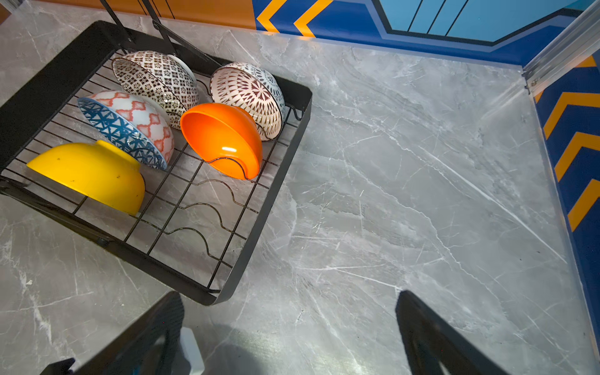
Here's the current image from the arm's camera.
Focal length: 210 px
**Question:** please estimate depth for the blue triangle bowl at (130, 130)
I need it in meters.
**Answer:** Somewhere near 0.248m.

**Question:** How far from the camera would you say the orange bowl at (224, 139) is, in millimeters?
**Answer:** Somewhere near 297mm.

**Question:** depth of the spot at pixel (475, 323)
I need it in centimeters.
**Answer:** Around 26.2cm.

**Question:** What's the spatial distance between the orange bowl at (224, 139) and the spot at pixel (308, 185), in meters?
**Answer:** About 0.139m apart.

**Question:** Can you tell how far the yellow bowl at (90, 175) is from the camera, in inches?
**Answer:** I'd say 9.0in.

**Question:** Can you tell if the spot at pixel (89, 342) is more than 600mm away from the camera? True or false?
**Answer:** false

